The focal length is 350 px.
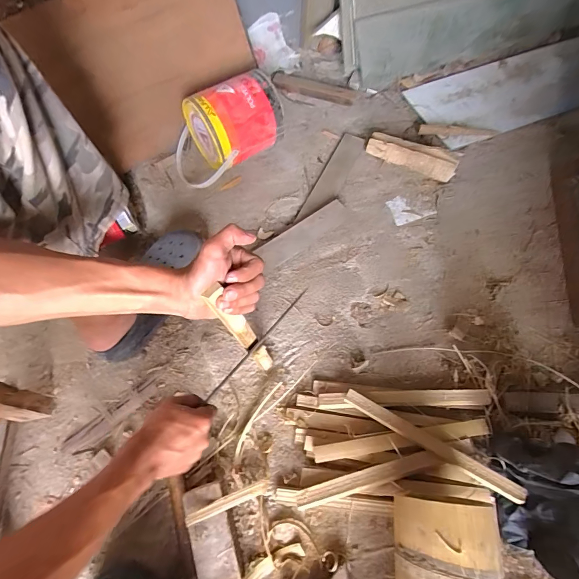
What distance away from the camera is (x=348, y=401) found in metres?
0.563

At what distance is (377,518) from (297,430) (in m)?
0.167

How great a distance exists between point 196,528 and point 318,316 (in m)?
0.376

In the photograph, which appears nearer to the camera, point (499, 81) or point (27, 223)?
point (27, 223)

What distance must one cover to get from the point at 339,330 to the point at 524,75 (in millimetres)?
941

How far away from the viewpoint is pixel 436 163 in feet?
2.551

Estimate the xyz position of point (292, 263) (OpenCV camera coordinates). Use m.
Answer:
(0.005, -0.050, 0.691)

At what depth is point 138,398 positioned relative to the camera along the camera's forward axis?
0.614 meters

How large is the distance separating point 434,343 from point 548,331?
8.60 inches

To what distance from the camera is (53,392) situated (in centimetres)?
62.0

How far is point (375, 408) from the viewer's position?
0.553 m

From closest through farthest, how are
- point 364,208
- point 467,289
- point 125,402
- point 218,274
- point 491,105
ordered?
point 218,274 → point 125,402 → point 467,289 → point 364,208 → point 491,105

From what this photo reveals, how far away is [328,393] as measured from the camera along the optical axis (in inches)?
22.67

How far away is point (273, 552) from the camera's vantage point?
51.3cm

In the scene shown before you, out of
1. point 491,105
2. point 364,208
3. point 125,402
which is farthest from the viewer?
point 491,105

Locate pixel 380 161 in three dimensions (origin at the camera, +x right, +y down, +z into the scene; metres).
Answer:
(0.213, -0.298, 0.823)

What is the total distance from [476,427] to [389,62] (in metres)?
0.909

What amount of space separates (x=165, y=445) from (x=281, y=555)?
0.847ft

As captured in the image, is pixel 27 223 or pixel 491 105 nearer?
pixel 27 223

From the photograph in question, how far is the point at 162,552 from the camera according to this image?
52.5cm

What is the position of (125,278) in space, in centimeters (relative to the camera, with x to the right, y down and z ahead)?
(-16.5, -1.1, 35.6)

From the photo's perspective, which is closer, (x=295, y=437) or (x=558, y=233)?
(x=295, y=437)

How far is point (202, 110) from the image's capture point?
0.659 metres
